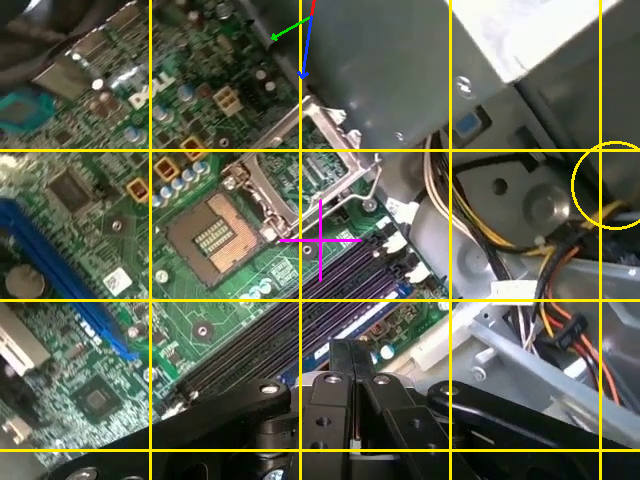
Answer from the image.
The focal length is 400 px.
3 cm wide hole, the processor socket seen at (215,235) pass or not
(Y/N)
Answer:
N
